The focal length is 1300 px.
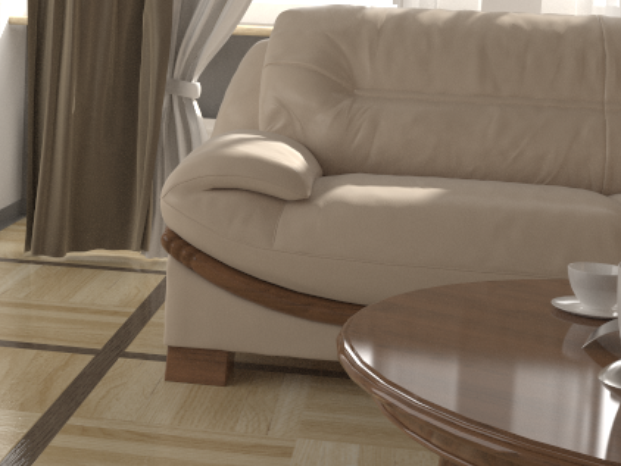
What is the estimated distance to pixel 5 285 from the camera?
3.93m

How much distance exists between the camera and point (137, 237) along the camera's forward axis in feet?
14.2

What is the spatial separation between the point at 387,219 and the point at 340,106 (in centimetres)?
58

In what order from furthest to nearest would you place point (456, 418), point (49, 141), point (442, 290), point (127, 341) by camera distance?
point (49, 141)
point (127, 341)
point (442, 290)
point (456, 418)

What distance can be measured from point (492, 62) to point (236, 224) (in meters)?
0.95

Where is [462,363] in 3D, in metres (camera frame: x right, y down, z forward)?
(0.21, 0.19, 1.93)

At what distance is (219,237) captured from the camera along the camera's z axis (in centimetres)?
298

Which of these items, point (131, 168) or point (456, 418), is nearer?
point (456, 418)

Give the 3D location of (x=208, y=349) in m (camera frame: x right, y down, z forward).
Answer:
(-0.24, 0.27, 3.09)

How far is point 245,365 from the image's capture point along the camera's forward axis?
3267 mm

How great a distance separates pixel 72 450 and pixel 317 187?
2.97 feet

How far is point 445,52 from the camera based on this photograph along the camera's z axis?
353cm

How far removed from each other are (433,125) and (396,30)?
0.31m

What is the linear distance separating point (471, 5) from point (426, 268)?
221 cm

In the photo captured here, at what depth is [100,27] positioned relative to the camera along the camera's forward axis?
4.26m

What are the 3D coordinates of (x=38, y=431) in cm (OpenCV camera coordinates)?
(-56, 41, 267)

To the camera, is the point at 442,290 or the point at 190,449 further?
the point at 190,449

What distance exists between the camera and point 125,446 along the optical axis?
8.63ft

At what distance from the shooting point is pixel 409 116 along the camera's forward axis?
11.3 feet

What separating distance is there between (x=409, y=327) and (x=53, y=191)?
8.03 feet

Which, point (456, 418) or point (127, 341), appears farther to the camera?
point (127, 341)

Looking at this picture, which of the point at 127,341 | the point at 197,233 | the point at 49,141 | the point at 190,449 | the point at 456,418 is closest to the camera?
the point at 456,418

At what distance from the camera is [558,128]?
3.44 m
